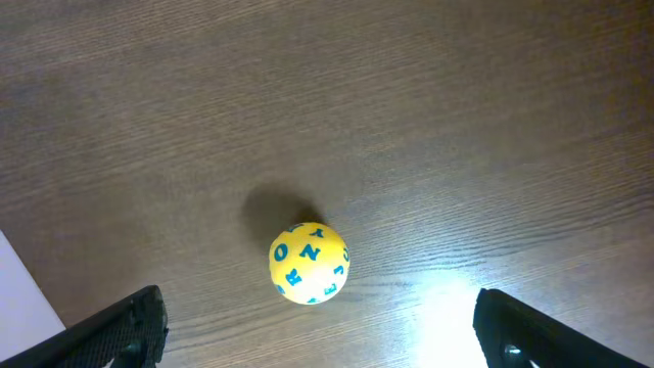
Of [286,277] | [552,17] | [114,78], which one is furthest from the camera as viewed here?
[552,17]

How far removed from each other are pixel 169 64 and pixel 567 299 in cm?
44.2

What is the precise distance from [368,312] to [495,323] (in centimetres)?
25.2

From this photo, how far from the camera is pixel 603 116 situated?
0.314 metres

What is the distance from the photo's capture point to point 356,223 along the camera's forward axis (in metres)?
0.309

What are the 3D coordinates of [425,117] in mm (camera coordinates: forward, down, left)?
(301, -60, -92)

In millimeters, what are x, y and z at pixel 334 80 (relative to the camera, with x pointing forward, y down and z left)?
(291, -90, -9)

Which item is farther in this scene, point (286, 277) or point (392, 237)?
point (392, 237)

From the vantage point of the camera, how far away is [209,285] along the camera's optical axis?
0.306 m

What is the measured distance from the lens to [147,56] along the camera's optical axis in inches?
10.88

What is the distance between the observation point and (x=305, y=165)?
29.8cm

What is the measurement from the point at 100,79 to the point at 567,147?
16.80 inches

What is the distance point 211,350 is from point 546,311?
0.337m

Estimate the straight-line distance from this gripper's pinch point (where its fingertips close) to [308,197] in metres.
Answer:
0.209

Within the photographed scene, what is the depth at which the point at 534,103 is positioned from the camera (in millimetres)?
307

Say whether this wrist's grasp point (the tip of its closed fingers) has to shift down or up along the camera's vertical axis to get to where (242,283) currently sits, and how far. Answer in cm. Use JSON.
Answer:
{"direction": "down", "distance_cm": 5.9}

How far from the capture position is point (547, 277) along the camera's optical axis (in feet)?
1.085

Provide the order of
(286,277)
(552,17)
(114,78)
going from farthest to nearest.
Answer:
(552,17) > (114,78) > (286,277)

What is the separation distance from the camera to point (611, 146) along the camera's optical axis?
1.045ft

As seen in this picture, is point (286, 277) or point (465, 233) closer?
point (286, 277)

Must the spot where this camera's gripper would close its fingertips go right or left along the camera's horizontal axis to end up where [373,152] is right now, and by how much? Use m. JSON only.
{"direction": "right", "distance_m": 0.045}

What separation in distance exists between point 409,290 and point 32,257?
0.345 meters

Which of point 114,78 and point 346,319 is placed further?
point 346,319

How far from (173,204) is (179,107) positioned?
85 mm

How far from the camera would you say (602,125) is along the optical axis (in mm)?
315

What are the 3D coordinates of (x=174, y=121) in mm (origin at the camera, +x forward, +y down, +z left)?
(285, -53, 129)

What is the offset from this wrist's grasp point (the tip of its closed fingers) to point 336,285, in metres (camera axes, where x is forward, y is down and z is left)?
(0.159, 0.044, -0.010)
